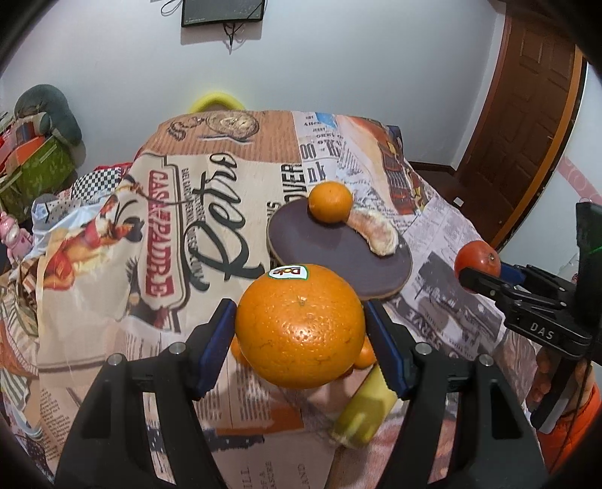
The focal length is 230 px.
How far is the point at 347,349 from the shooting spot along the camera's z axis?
9.0cm

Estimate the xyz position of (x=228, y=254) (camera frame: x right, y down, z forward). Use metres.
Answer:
(-0.088, 0.014, 0.270)

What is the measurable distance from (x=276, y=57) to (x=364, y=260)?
1.204 meters

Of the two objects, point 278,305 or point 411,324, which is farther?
point 411,324

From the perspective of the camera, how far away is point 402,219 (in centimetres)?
36.6

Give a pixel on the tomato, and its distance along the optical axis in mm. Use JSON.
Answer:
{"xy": [478, 257], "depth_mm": 158}

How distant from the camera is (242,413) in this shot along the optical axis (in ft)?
0.504

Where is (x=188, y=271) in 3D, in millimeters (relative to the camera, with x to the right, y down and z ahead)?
(-131, 33, 244)

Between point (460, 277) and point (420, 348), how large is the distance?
5.27 inches

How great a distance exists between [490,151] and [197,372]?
90.88 inches

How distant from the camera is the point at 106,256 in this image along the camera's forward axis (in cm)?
20.7

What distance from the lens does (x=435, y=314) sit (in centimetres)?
25.2

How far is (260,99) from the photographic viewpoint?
109.5 centimetres

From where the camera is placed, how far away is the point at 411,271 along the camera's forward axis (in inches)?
11.48

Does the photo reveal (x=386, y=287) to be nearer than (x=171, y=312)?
No

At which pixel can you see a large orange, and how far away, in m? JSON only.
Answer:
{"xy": [301, 339], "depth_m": 0.086}

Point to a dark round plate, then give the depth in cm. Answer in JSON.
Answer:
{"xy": [320, 248], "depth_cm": 29.6}

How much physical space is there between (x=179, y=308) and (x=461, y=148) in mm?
2430

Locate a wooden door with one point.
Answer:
(534, 112)

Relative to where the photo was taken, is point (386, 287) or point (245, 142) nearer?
point (386, 287)

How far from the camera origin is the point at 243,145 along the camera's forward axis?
0.450 metres
